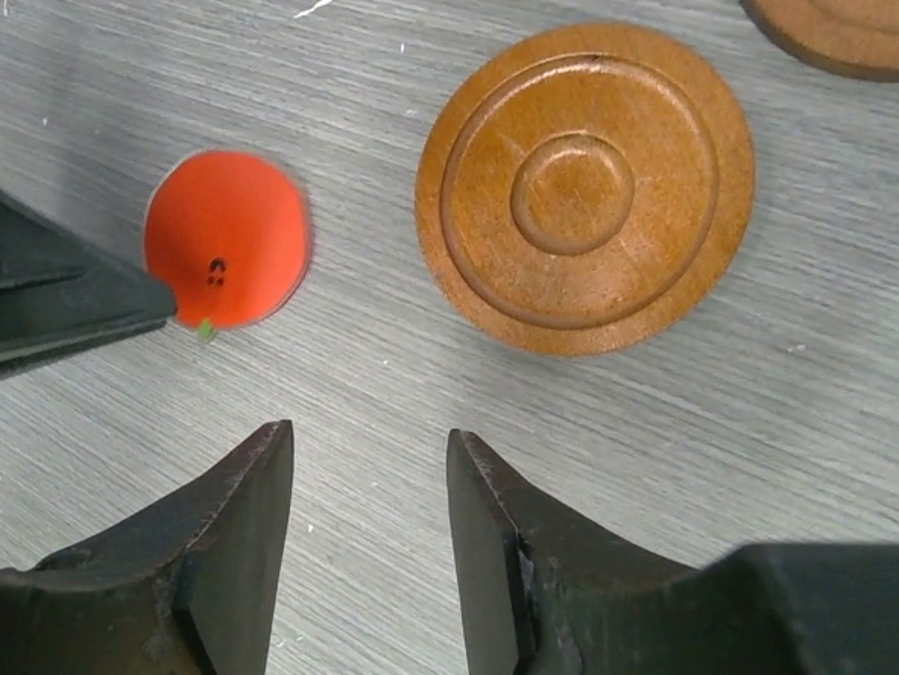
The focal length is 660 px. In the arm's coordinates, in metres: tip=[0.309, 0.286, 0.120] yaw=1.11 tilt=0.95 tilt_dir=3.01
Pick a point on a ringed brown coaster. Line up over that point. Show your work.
Ringed brown coaster: pixel (585, 196)
Spot straight below the gripper: (485, 412)
Gap right in the picture: about 0.038 m
Gap up in the picture: about 0.075 m
Picture right, in the arm's axes = (cos(yaw), sin(yaw)) = (cos(1.11), sin(1.11)) = (0.445, 0.896)
Picture up, in the arm's axes = (-sin(yaw), cos(yaw)) = (-0.896, 0.445)
Move = gap right * picture right + gap up * picture up = 0.038 * (0.445, 0.896) + 0.075 * (-0.896, 0.445) = (-0.050, 0.067) m
Goal = tip + move = (0.309, 0.286) + (-0.050, 0.067) = (0.259, 0.353) m
Distance to move = sqrt((-0.050)^2 + 0.067^2) = 0.084 m
Lined up already (within 0.02 m)? 0.084 >= 0.02, so no
